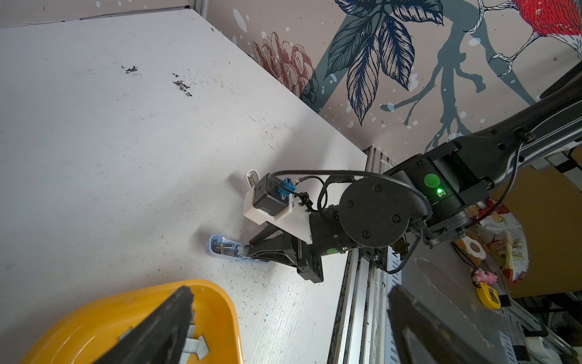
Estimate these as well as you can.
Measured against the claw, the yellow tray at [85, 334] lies left.
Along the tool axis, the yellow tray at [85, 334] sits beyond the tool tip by 55 millimeters.
